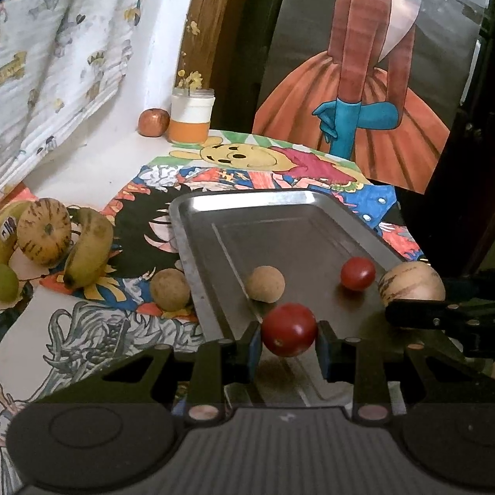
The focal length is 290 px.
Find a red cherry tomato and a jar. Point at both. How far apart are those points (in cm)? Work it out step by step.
Red cherry tomato: at (288, 328), depth ≈ 14.0 cm
Jar: at (191, 115), depth ≈ 45.0 cm
Offset across the image ≈ 33.6 cm
Depth offset = 45.0 − 14.0 = 31.0 cm
Straight-line distance = √(offset across the image² + depth offset²) = √(33.6² + 31.0²) = 45.7 cm
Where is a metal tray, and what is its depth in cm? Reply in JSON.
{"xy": [246, 201], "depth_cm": 32.3}
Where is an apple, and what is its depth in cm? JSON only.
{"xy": [153, 122], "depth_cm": 47.1}
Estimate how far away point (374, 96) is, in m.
0.702
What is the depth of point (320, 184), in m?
0.390
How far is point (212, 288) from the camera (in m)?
0.209
